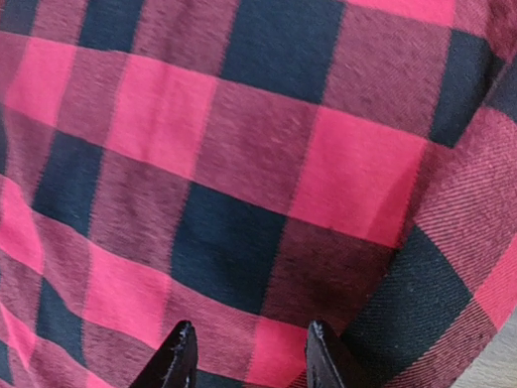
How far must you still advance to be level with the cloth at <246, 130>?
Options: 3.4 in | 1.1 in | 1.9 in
1.9 in
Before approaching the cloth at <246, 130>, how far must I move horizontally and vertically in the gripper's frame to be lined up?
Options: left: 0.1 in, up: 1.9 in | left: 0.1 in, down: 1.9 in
left: 0.1 in, up: 1.9 in
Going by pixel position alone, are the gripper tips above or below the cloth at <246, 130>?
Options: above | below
below
